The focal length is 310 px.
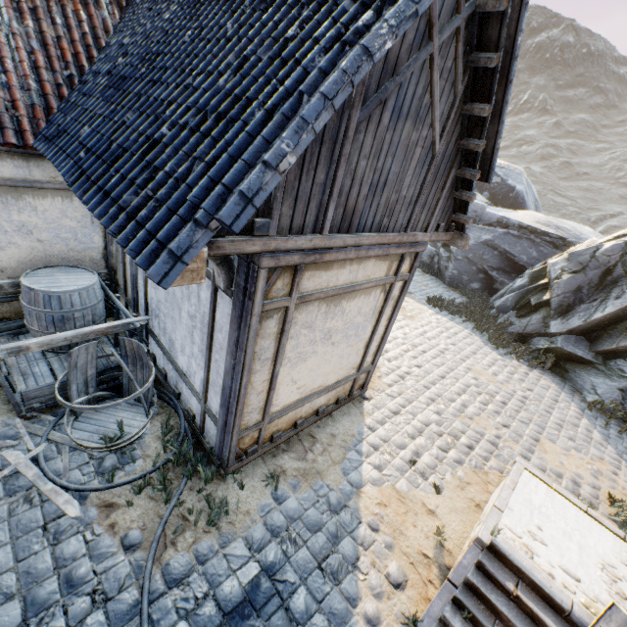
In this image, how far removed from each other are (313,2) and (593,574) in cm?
602

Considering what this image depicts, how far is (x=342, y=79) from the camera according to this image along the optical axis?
6.23 ft

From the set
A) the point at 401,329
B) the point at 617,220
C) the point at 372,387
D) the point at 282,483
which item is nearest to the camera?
the point at 282,483

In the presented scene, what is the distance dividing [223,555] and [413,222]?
4.48 metres

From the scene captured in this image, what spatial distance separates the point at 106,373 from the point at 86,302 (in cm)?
116

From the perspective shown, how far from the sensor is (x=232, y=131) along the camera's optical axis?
2158 mm

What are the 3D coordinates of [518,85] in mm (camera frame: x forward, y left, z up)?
(68375, -44764, 49679)

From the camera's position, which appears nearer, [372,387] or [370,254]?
[370,254]

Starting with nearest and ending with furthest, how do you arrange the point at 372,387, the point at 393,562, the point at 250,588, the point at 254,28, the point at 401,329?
the point at 254,28, the point at 250,588, the point at 393,562, the point at 372,387, the point at 401,329

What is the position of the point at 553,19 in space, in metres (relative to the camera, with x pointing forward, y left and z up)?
(71.88, -54.92, 67.50)

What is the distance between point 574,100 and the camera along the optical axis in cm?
6538

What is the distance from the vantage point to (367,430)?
521cm

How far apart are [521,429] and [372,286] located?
15.3 feet

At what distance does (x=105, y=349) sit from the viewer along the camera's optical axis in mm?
5184

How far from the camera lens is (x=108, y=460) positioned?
3.82 meters

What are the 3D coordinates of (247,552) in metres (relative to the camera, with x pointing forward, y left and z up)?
(3.34, 0.70, -2.54)

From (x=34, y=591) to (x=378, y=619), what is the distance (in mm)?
3157

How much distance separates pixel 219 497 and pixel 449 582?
8.61 feet

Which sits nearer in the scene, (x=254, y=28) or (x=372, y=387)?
(x=254, y=28)

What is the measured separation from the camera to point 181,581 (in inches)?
119

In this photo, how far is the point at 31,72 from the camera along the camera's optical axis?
4449 mm

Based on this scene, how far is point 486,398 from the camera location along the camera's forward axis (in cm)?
679

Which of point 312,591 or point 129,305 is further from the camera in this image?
point 129,305
